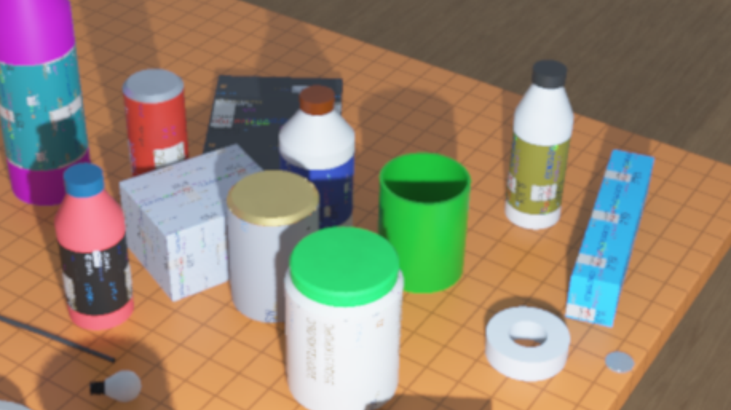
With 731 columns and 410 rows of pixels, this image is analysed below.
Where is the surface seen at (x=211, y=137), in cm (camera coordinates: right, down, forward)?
(-15.3, -6.6, 126.1)

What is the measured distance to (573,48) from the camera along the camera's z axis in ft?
9.041

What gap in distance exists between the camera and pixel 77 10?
58.98 inches

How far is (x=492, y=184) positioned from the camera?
1.230 m

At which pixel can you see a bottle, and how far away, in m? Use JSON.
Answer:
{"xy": [31, 55], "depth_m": 1.093}

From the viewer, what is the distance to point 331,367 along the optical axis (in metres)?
0.938

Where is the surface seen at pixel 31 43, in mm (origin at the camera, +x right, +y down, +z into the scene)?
(-285, -137, 1087)

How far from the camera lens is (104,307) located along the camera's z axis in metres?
1.037

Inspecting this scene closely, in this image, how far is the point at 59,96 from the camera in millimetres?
1128

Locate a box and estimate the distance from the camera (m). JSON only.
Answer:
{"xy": [610, 240], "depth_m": 1.088}

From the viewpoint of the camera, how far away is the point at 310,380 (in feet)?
3.133

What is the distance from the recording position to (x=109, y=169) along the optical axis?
123.6 cm
